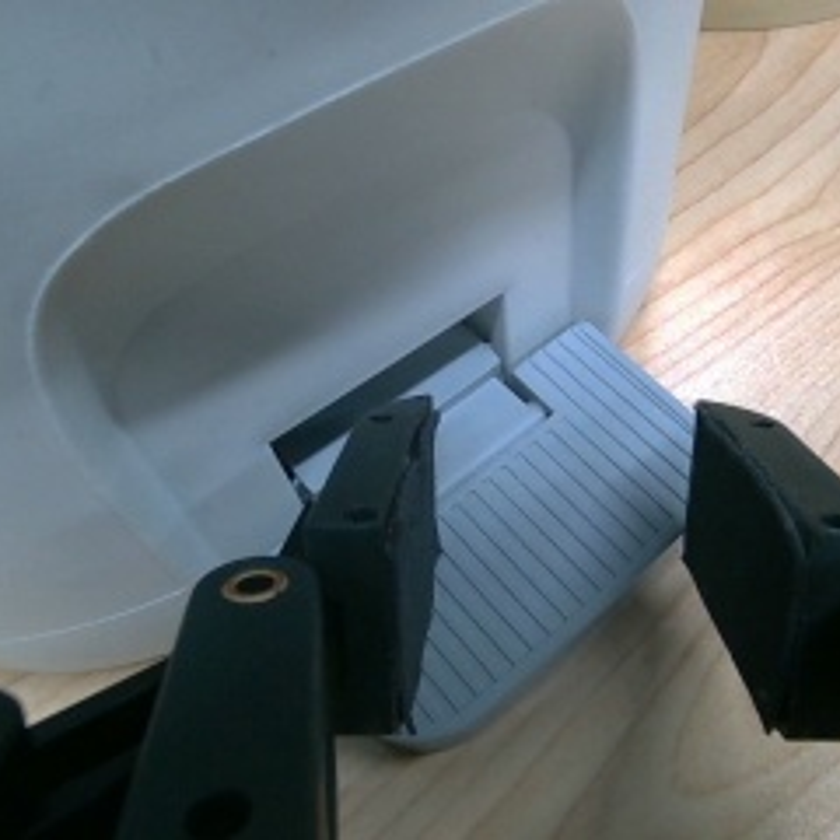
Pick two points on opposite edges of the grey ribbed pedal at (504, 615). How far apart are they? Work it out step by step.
Actual span ≈ 5.9 cm
Edge pixels: (429, 748), (641, 373)
Apparent span = √((641 − 429)² + (748 − 373)²) = 431 px
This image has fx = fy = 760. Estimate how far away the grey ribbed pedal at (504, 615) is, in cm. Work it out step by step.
Depth = focal length × actual span ÷ apparent span = 760 × 5.9 ÷ 431 = 10.4 cm
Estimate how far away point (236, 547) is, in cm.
9.5
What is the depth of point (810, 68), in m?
0.20
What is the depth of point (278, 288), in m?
0.08
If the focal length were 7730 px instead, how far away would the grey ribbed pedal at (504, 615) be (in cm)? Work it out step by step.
Depth = focal length × actual span ÷ apparent span = 7730 × 5.9 ÷ 431 = 105.8 cm
